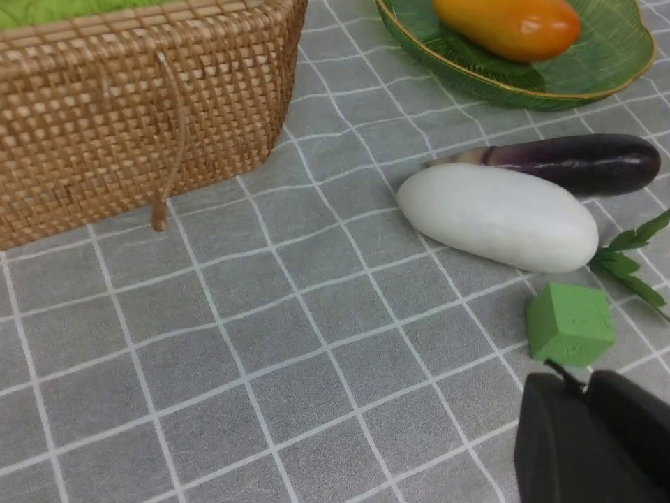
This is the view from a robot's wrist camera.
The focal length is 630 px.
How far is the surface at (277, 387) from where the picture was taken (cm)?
33.8 centimeters
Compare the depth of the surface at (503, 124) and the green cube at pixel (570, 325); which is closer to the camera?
The green cube at pixel (570, 325)
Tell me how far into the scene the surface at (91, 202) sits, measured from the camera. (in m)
0.367 meters
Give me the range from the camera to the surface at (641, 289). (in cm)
39.8 centimeters
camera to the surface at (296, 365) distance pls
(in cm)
34.8 centimeters
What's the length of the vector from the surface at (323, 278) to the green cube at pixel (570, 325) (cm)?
14.4 centimeters
